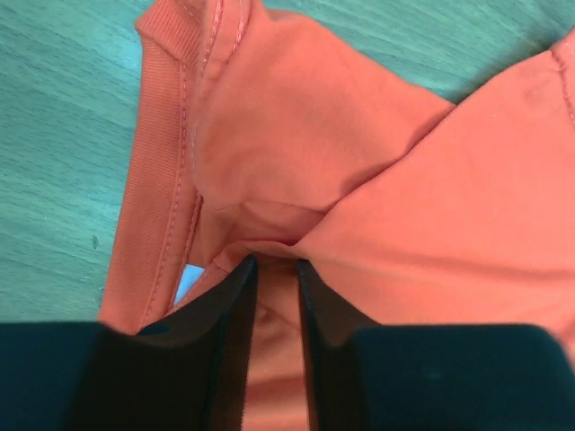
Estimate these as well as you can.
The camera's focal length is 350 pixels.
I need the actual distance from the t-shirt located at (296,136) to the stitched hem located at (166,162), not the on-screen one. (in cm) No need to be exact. 5 cm
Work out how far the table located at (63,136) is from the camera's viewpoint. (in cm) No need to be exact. 13 cm
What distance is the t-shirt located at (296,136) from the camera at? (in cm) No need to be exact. 13 cm
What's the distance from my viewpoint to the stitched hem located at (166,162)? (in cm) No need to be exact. 13 cm
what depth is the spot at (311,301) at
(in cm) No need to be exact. 10 cm
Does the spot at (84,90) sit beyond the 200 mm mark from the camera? Nope
